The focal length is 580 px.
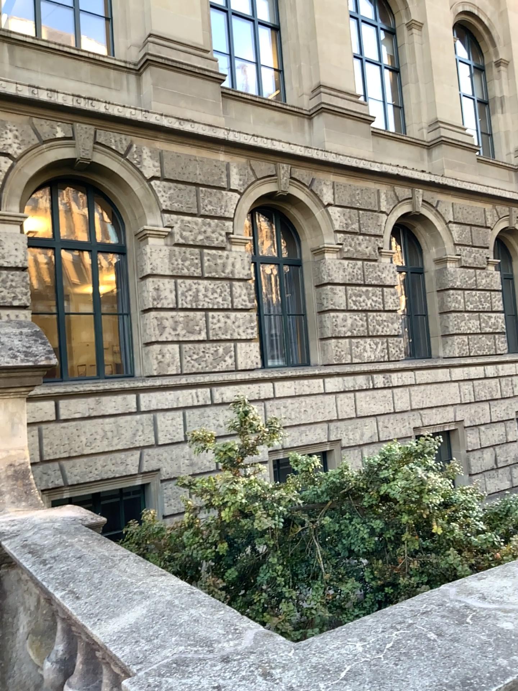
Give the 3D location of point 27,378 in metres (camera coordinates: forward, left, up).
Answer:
(3.44, 1.38, -0.24)

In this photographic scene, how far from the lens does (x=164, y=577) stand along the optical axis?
1.77 metres

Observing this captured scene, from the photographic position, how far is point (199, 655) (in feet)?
4.23

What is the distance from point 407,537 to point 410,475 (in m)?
0.32

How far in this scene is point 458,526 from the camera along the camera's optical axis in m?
2.87

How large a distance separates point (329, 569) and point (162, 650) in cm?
177

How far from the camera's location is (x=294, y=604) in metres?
2.69

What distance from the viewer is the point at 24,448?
11.3 ft

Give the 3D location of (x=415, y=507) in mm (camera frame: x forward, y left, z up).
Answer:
(2730, -748, -804)

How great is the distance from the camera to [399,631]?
1.34 meters

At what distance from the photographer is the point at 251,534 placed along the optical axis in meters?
2.98

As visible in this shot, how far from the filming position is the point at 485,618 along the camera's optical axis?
140 centimetres

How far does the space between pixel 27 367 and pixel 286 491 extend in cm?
172

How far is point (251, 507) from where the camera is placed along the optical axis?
9.18ft

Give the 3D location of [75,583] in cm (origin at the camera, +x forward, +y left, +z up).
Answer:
(182, 58, -78)
